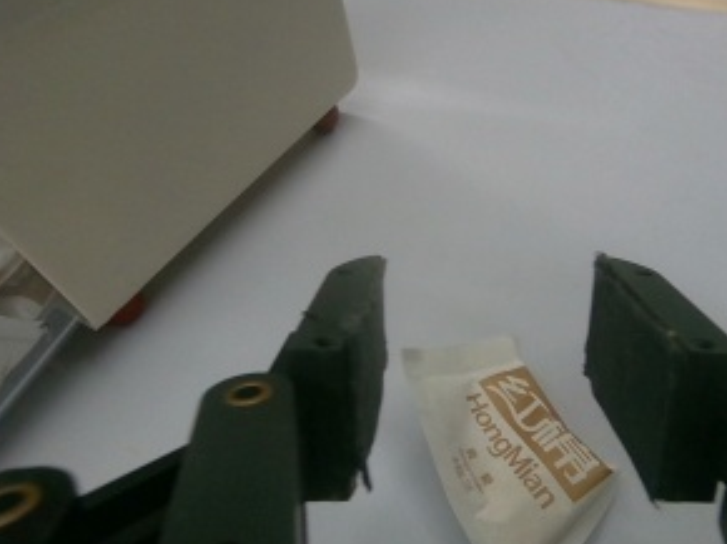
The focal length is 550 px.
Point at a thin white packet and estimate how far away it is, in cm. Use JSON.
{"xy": [525, 480], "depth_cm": 13.9}
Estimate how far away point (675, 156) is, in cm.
23.2
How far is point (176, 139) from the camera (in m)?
0.18
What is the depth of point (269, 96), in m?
0.21
